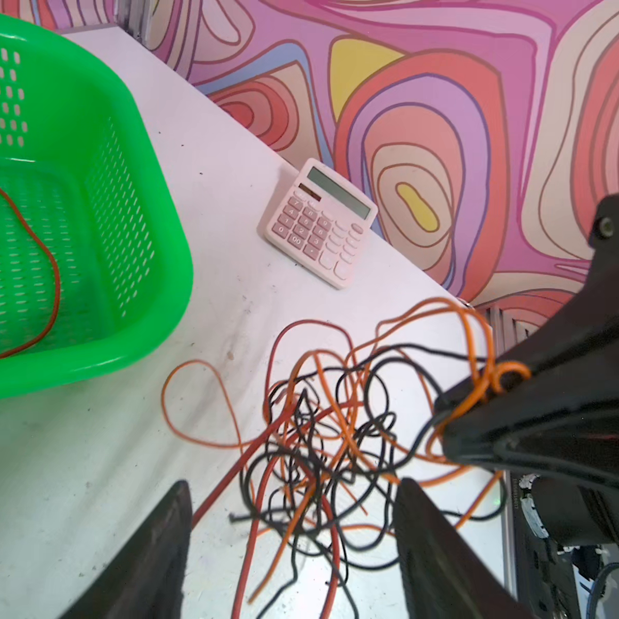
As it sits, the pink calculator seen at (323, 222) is four centimetres tall.
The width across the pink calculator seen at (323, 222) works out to twelve centimetres.
